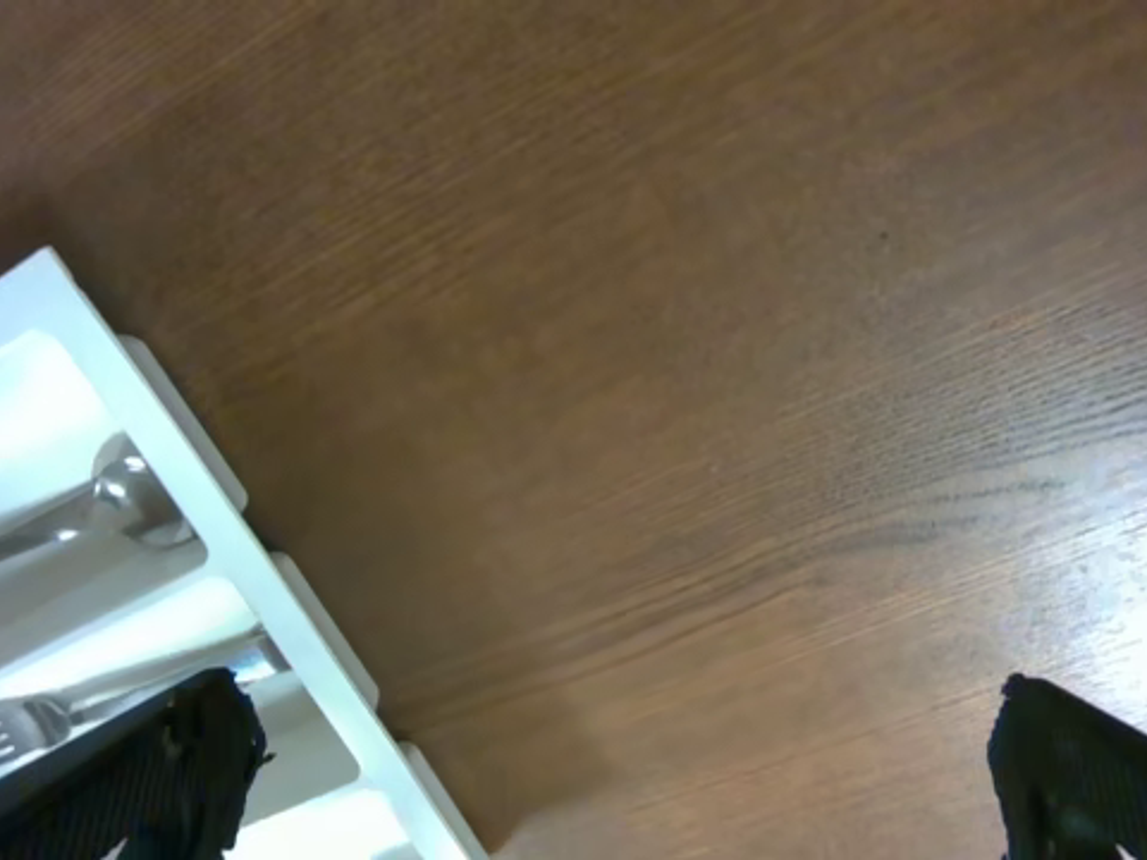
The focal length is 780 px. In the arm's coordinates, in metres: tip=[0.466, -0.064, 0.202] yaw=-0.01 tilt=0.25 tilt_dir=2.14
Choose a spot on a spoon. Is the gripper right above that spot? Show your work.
Spoon: pixel (5, 548)
Going straight down, the gripper lands at: (697, 401)
Gap right in the image ≈ -0.303 m
Gap up in the image ≈ -0.073 m
Image right, in the arm's axes = (cos(yaw), sin(yaw)) = (cos(-0.01), sin(-0.01)) = (1.000, -0.010)
Image up, in the arm's axes = (-sin(yaw), cos(yaw)) = (0.010, 1.000)
Move = gap right · image right + gap up · image up = -0.303 · (1.000, -0.010) + (-0.073) · (0.010, 1.000) = (-0.304, -0.070) m
Goal = tip + move = (0.466, -0.064) + (-0.304, -0.070) = (0.162, -0.134) m
Length of the move = √((-0.304)² + (-0.070)²) = 0.312 m
Lined up (within 0.02 m)? 0.312 ≥ 0.02, so no
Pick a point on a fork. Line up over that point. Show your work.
Fork: pixel (27, 715)
Going straight down, the gripper lands at: (697, 401)
Gap right in the image ≈ -0.295 m
Gap up in the image ≈ -0.148 m
Image right, in the arm's axes = (cos(yaw), sin(yaw)) = (cos(-0.01), sin(-0.01)) = (1.000, -0.010)
Image up, in the arm's axes = (-sin(yaw), cos(yaw)) = (0.010, 1.000)
Move = gap right · image right + gap up · image up = -0.295 · (1.000, -0.010) + (-0.148) · (0.010, 1.000) = (-0.296, -0.145) m
Goal = tip + move = (0.466, -0.064) + (-0.296, -0.145) = (0.170, -0.209) m
Length of the move = √((-0.296)² + (-0.145)²) = 0.330 m
Already lined up (within 0.02 m)? 0.330 ≥ 0.02, so no
